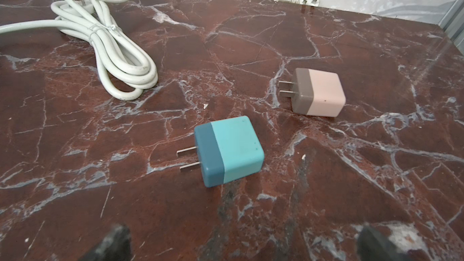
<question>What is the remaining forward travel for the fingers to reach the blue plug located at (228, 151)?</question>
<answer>7.2 cm</answer>
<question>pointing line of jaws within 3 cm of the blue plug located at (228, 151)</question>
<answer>yes</answer>
